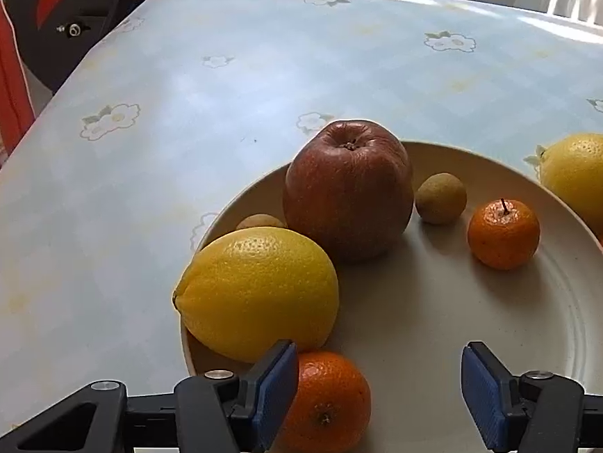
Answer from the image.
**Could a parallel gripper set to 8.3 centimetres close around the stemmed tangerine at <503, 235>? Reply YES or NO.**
YES

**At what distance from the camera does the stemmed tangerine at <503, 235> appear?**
24.6 centimetres, roughly.

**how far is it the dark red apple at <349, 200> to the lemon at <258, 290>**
About 5.9 centimetres, straight-line.

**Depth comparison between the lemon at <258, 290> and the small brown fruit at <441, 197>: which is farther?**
My answer is the small brown fruit.

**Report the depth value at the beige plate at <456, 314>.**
It's about 24.2 centimetres away.

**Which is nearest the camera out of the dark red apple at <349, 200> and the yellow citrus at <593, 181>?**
Closer: the dark red apple

